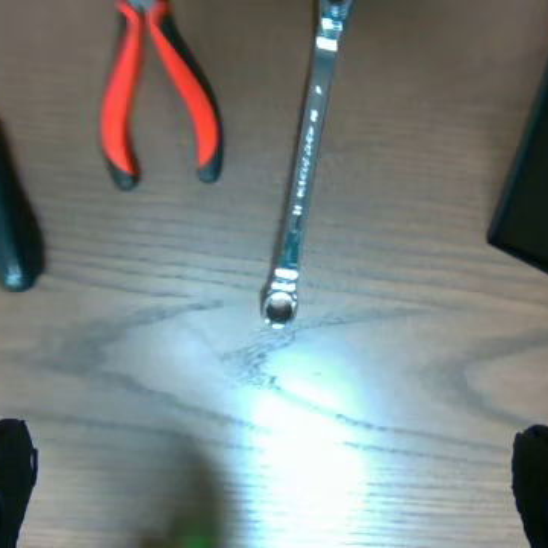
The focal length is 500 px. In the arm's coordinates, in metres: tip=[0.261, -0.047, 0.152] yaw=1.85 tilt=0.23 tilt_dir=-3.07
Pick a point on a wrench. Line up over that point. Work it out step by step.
Wrench: pixel (280, 299)
Where the gripper would land: (259, 268)
Error right in the picture ≈ 0.012 m
Error up in the picture ≈ -0.016 m
Picture right, in the arm's axes = (cos(yaw), sin(yaw)) = (cos(1.85), sin(1.85)) = (-0.276, 0.961)
Picture up, in the arm's axes = (-sin(yaw), cos(yaw)) = (-0.961, -0.276)
Move = error right · picture right + error up · picture up = 0.012 · (-0.276, 0.961) + (-0.016) · (-0.961, -0.276) = (0.012, 0.016) m
New position = tip + move = (0.261, -0.047) + (0.012, 0.016) = (0.273, -0.031) m
Distance to move = √(0.012² + 0.016²) = 0.02000 m
Lined up already (within 0.02 m)? 0.02000 ≥ 0.02, so no
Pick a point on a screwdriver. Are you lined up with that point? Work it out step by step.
Screwdriver: pixel (9, 227)
Where the gripper would land: (259, 268)
Error right in the picture ≈ -0.116 m
Error up in the picture ≈ 0.023 m
Picture right, in the arm's axes = (cos(yaw), sin(yaw)) = (cos(1.85), sin(1.85)) = (-0.276, 0.961)
Picture up, in the arm's axes = (-sin(yaw), cos(yaw)) = (-0.961, -0.276)
Move = error right · picture right + error up · picture up = -0.116 · (-0.276, 0.961) + 0.023 · (-0.961, -0.276) = (0.010, -0.118) m
New position = tip + move = (0.261, -0.047) + (0.010, -0.118) = (0.271, -0.165) m
Distance to move = √(0.010² + (-0.118)²) = 0.118 m
Lined up (within 0.02 m)? 0.118 ≥ 0.02, so no
